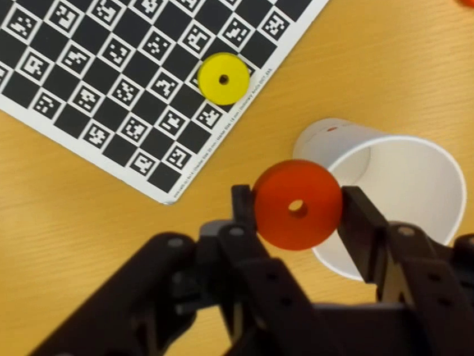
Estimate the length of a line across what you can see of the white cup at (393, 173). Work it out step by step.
Physical span ≈ 12.0 cm
Edges: (301, 133), (465, 205)
Apparent span = √((465 − 301)² + (205 − 133)²) = 179 px
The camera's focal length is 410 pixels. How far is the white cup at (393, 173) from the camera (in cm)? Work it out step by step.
Distance = focal length × physical span ÷ apparent span = 410 × 12.0 ÷ 179 = 27.5 cm
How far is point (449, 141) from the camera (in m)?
0.334
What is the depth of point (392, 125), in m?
0.326
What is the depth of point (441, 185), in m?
0.240
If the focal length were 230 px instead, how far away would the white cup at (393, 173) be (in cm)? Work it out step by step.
Distance = focal length × physical span ÷ apparent span = 230 × 12.0 ÷ 179 = 15.4 cm
